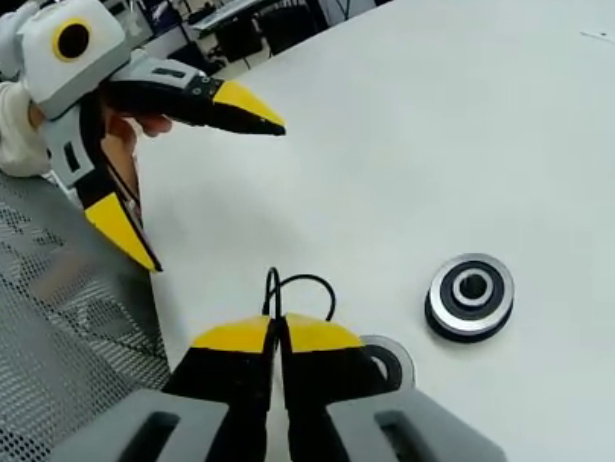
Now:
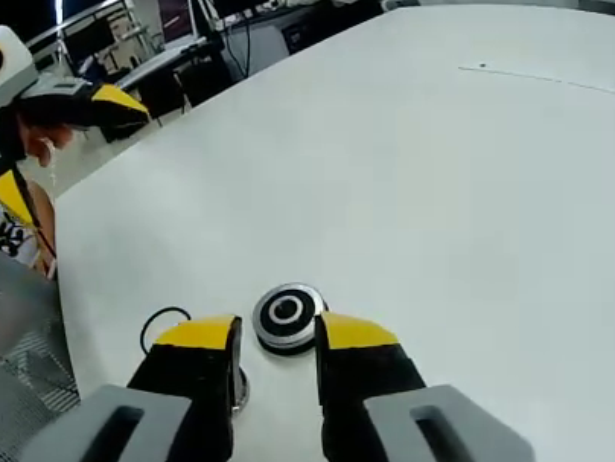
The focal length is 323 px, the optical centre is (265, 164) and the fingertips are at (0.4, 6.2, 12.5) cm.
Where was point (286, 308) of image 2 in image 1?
[473, 286]
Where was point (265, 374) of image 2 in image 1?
[431, 362]
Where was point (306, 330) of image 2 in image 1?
[495, 314]
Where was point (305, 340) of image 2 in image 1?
[492, 325]
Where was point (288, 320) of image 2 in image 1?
[476, 302]
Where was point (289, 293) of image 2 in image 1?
[477, 267]
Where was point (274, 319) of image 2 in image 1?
[460, 298]
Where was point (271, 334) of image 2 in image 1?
[452, 316]
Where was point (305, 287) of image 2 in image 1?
[491, 262]
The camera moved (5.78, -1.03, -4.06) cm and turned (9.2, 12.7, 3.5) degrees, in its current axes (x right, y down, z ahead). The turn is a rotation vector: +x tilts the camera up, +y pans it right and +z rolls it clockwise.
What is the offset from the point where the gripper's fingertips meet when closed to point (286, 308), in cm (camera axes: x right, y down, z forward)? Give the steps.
Match in image 1: (473, 286)
Lens distortion: too large to triangulate
Estimated depth ≈ 16.4 cm
Right of the camera ≈ 1.2 cm
Down from the camera ≈ 7.9 cm
From the fingertips = (right, down, depth) − fingertips = (1.2, 7.9, 16.4) − (0.4, 6.2, 12.5) = (0.8, 1.7, 3.9) cm
Is that point where the fingertips would close? no
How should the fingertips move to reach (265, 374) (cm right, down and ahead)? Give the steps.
Match in image 1: (431, 362)
Lens distortion: too large to triangulate
Estimated depth ≈ 15.0 cm
Right of the camera ≈ 0.0 cm
Down from the camera ≈ 11.5 cm
From the fingertips = (right, down, depth) − fingertips = (0.0, 11.5, 15.0) − (0.4, 6.2, 12.5) = (-0.4, 5.3, 2.5) cm
Is that point where the fingertips would close? no
